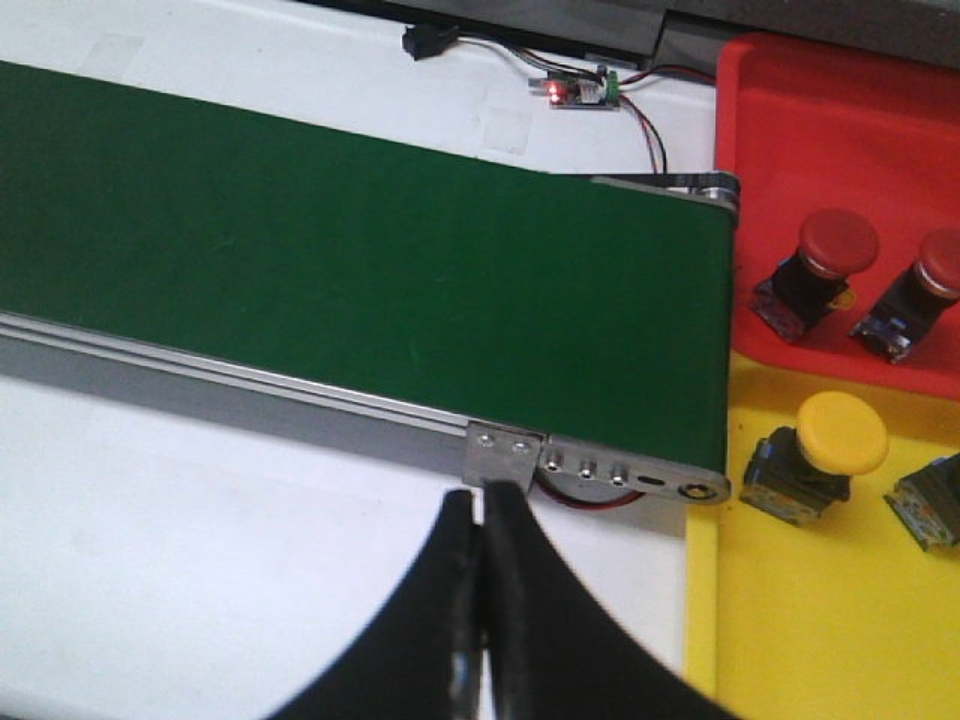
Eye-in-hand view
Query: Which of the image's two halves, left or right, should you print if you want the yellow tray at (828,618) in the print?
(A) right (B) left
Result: (A)
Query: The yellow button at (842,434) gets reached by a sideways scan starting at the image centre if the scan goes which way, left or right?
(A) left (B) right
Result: (B)
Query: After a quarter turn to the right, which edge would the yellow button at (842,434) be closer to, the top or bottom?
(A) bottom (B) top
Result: (A)
